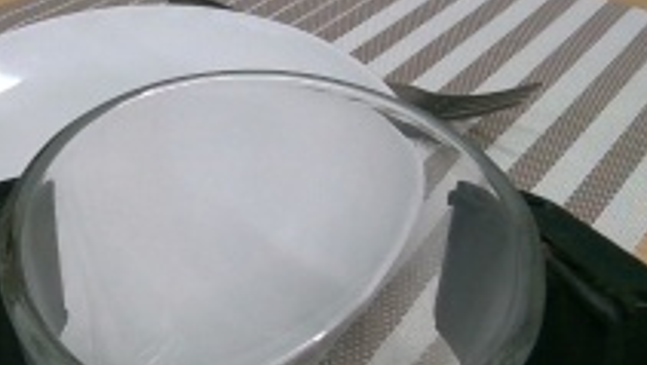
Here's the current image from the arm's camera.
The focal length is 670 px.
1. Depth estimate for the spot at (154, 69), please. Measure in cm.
28.6 centimetres
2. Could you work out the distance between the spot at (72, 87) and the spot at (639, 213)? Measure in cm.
22.2 centimetres
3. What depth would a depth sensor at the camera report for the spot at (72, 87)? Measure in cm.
27.2 centimetres
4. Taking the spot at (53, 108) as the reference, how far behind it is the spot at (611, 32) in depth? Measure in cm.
8.9 centimetres
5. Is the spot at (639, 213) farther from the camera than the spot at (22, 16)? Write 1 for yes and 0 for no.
0
